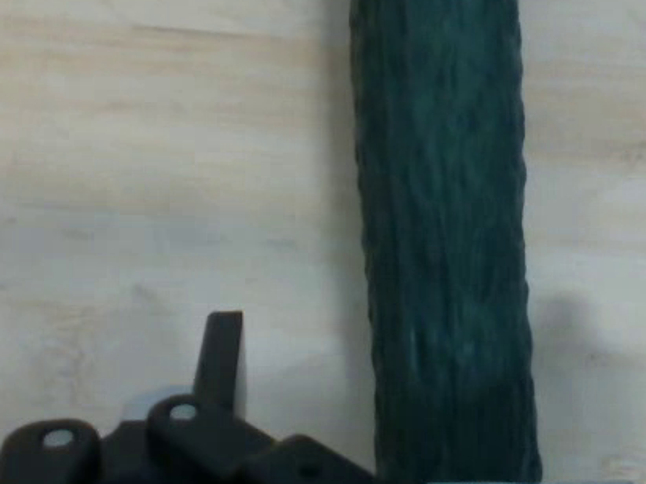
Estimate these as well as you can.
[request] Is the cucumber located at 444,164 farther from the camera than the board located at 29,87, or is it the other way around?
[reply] board
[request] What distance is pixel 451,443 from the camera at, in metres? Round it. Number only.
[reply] 0.20
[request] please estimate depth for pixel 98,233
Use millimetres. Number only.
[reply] 235
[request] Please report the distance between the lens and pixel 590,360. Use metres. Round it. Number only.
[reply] 0.23
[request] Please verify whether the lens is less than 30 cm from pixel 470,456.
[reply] Yes
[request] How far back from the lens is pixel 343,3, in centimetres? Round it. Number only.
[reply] 24
